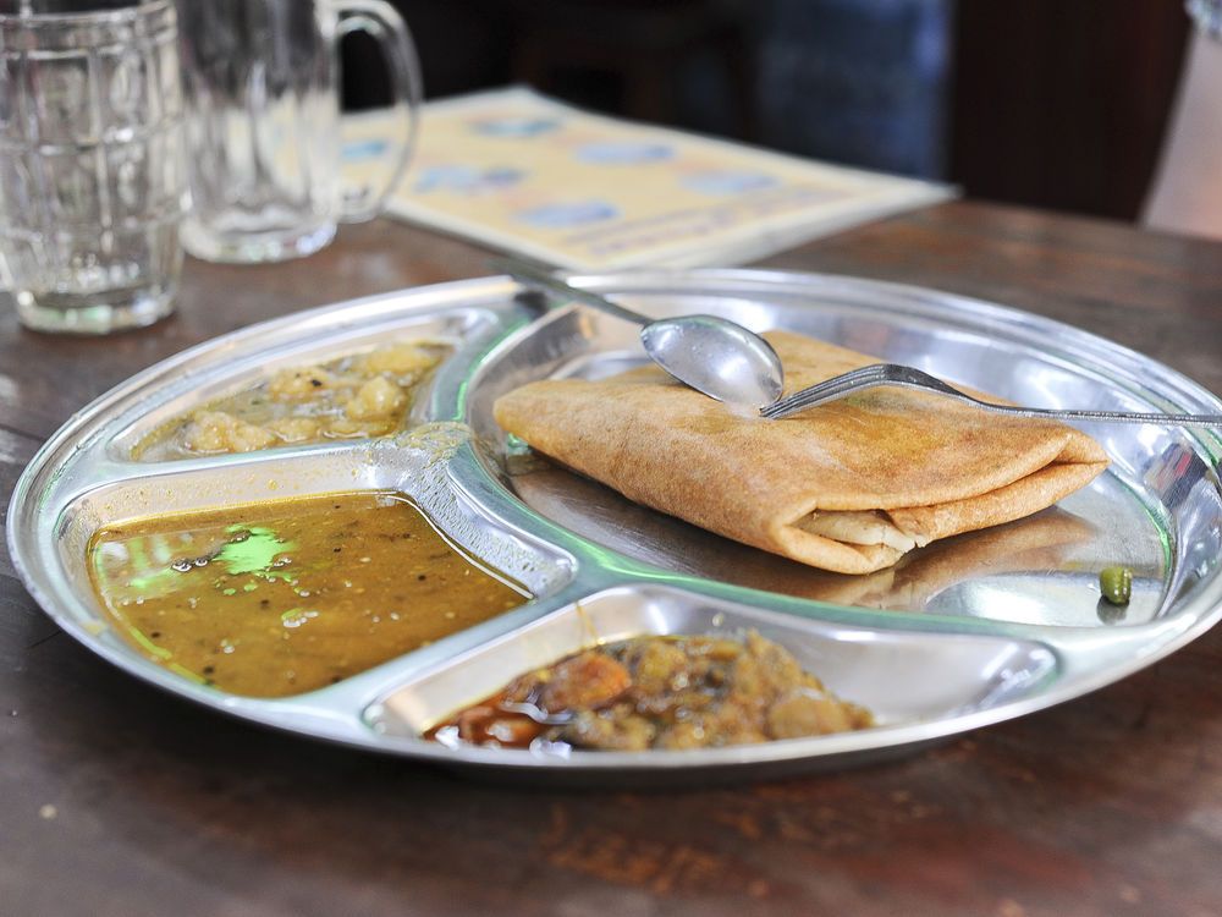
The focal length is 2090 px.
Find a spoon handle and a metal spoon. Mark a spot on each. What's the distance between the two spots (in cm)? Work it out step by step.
Spoon handle: at (563, 289), depth: about 64.8 cm
Metal spoon: at (687, 345), depth: about 58.5 cm
Gap in the image plane: about 4.2 cm
Depth gap = 64.8 - 58.5 = 6.3 cm
Total distance = sqrt(gap in the image plane^2 + depth gap^2) = sqrt(4.2^2 + 6.3^2) = 7.6 cm
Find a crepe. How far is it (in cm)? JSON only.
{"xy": [808, 459], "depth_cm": 52.0}
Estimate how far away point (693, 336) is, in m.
0.585
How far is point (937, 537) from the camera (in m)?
0.515
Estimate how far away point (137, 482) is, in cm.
54.1
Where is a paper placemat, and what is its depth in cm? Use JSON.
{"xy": [618, 186], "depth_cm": 87.2}
